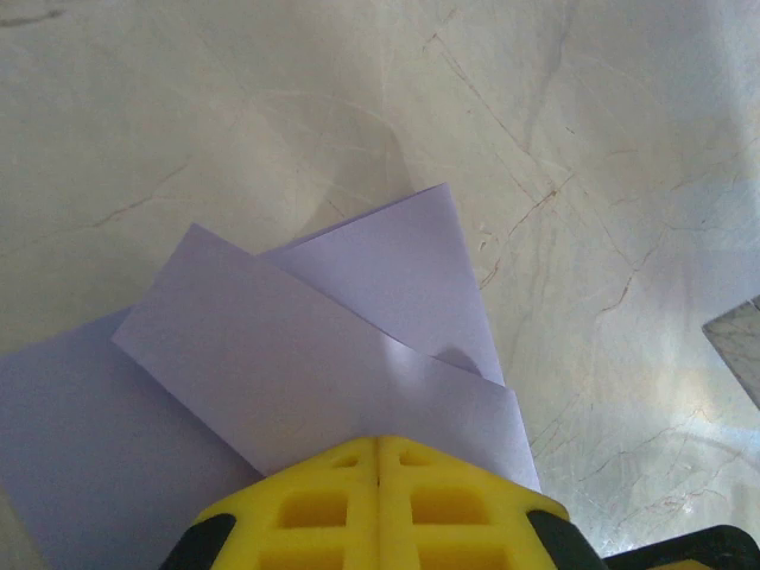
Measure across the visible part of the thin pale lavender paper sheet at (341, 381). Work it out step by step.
True span ≈ 2.7 cm
Edges: (300, 460), (371, 326)
Span in the image = √((371 − 300)² + (460 − 326)²) = 152 px
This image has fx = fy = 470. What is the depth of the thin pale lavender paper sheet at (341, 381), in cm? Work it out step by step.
Distance from the camera = focal length × true span ÷ span in the image = 470 × 2.7 ÷ 152 = 8.3 cm
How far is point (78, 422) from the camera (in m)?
0.064
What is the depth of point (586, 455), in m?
0.147
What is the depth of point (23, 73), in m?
0.062
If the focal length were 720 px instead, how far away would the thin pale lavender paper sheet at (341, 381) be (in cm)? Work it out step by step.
Distance from the camera = focal length × true span ÷ span in the image = 720 × 2.7 ÷ 152 = 12.8 cm
